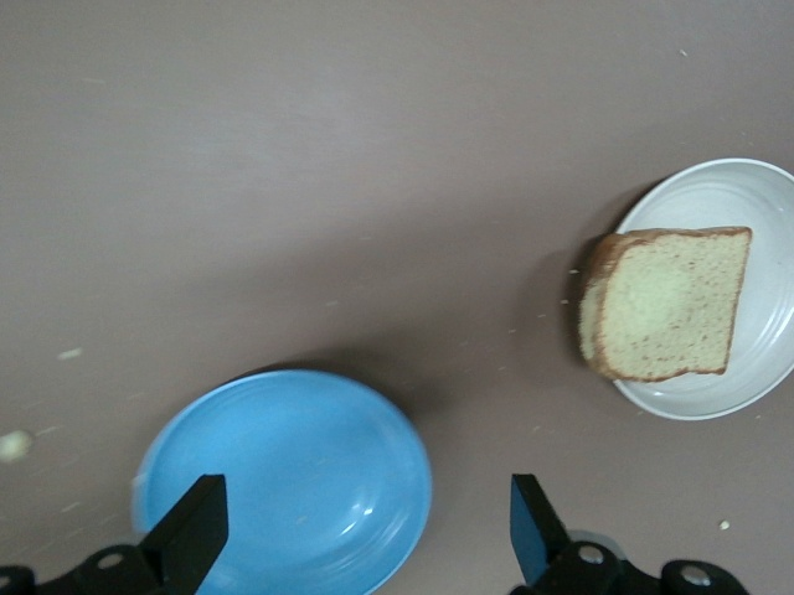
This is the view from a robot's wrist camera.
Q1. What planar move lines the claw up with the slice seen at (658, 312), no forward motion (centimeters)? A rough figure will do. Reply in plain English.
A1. The lateral and vertical move bringing the gripper in line with the slice seen at (658, 312) is 19 centimetres to the right and 4 centimetres up.

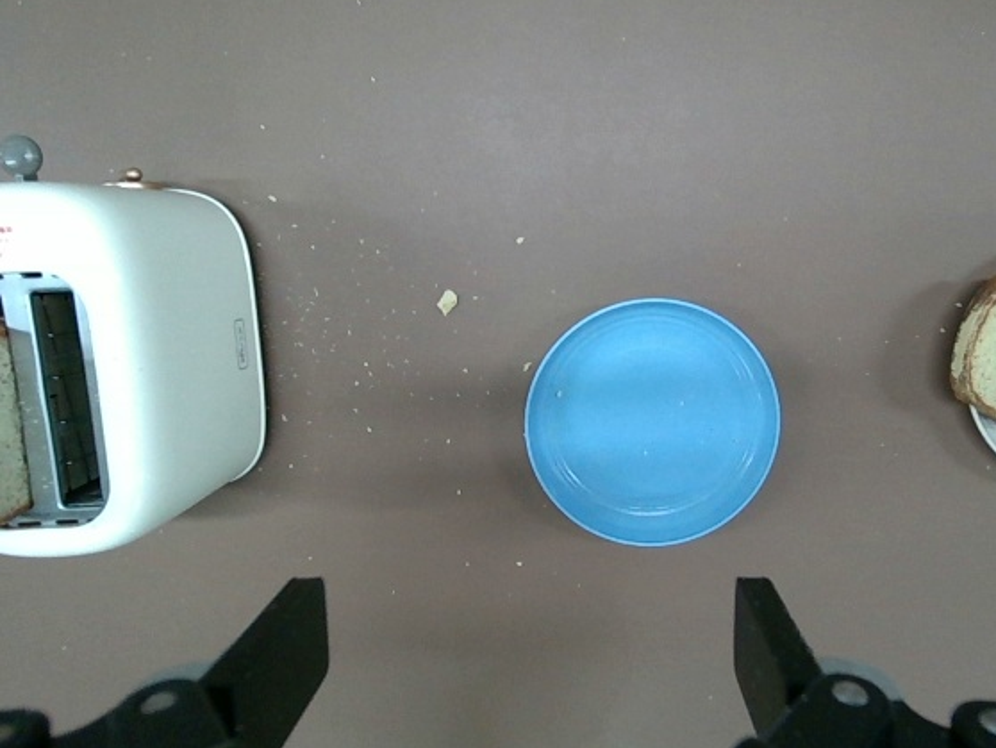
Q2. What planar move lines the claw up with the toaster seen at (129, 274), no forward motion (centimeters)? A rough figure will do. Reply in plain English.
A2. The lateral and vertical move bringing the gripper in line with the toaster seen at (129, 274) is 25 centimetres to the left and 7 centimetres up.

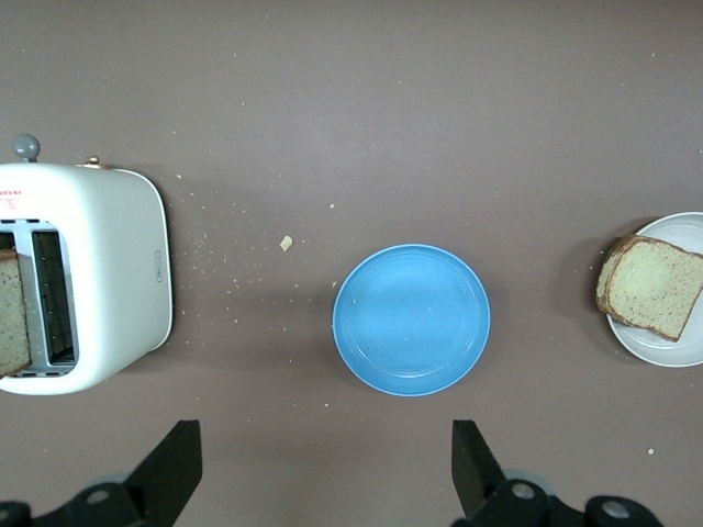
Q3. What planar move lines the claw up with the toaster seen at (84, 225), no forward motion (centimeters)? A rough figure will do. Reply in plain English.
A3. The lateral and vertical move bringing the gripper in line with the toaster seen at (84, 225) is 24 centimetres to the left and 8 centimetres up.

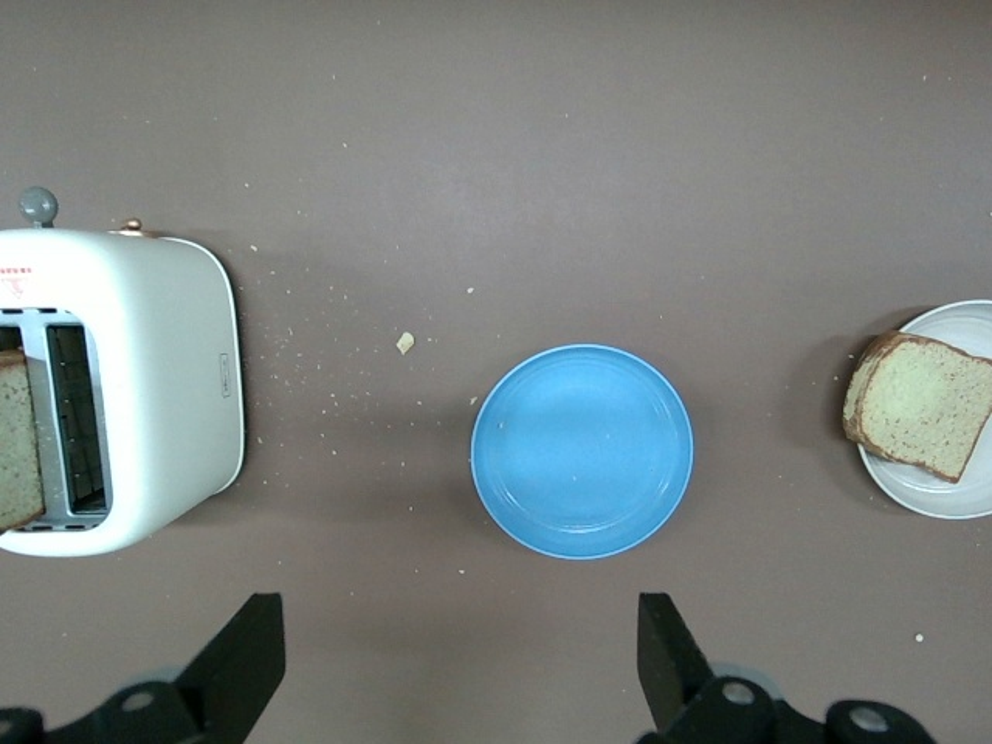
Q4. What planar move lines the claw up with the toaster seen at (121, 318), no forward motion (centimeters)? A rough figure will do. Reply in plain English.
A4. The lateral and vertical move bringing the gripper in line with the toaster seen at (121, 318) is 24 centimetres to the left and 8 centimetres up.

